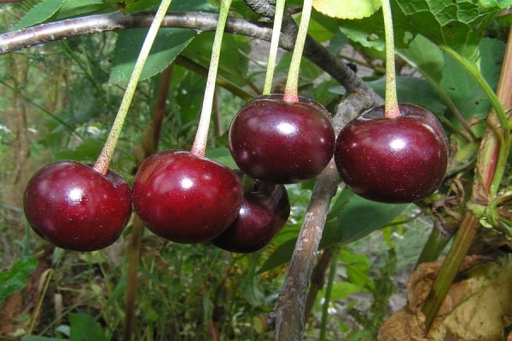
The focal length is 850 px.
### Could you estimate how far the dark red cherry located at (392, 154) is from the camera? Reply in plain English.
15.4 centimetres.

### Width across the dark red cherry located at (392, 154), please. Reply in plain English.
Just about 2.1 centimetres.

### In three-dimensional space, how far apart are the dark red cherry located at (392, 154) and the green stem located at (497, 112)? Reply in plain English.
About 6.8 centimetres apart.

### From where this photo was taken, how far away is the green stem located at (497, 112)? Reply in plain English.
21.1 centimetres or so.

